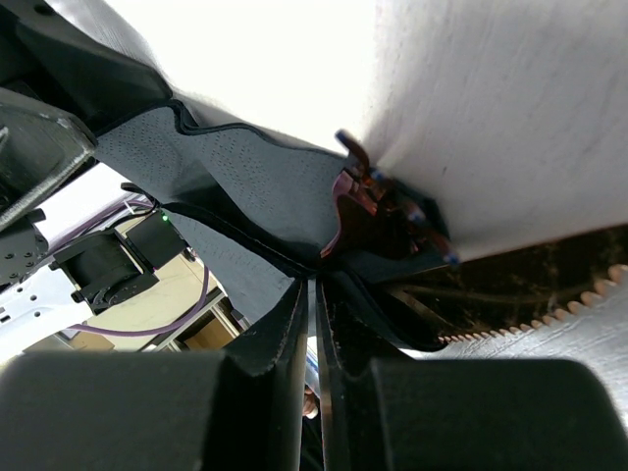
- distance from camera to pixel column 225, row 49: 11.8 centimeters
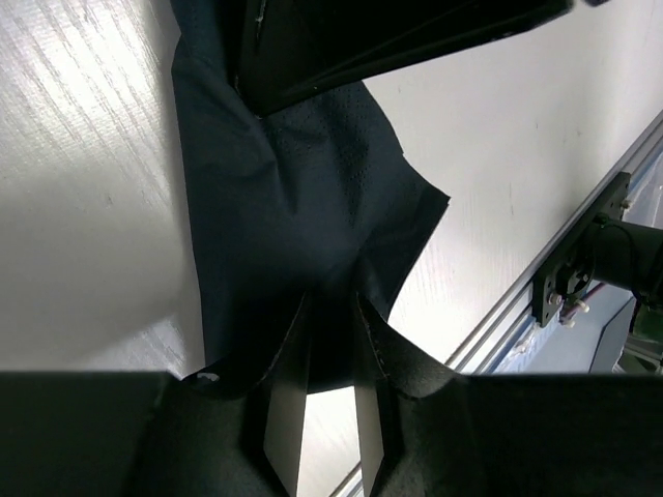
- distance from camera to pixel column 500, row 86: 23.2 centimeters
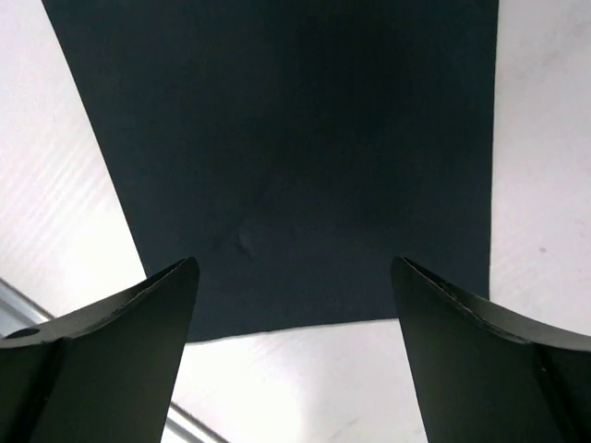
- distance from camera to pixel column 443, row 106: 16.7 centimeters
